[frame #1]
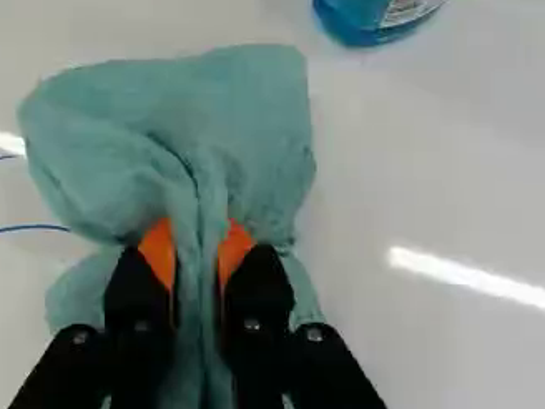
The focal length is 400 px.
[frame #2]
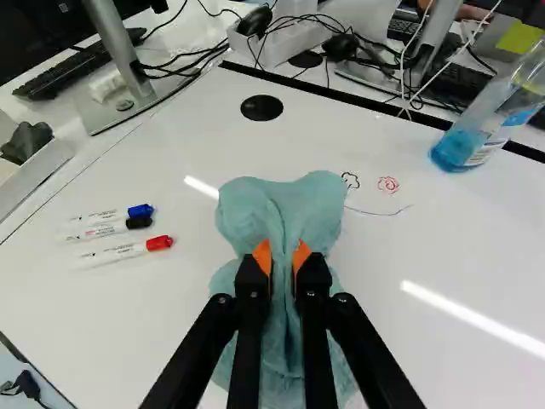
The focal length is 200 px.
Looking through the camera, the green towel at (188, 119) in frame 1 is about 16.9 cm away.
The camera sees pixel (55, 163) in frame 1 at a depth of 15.6 cm.
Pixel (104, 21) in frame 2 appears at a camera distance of 37.1 cm.
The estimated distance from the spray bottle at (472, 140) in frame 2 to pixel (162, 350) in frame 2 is 48.6 cm.
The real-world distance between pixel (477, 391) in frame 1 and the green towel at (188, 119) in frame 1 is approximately 19.1 cm.
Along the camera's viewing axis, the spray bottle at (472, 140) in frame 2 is 29.0 cm out.
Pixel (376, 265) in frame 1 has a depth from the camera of 23.7 cm.
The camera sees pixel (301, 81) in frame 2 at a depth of 46.9 cm.
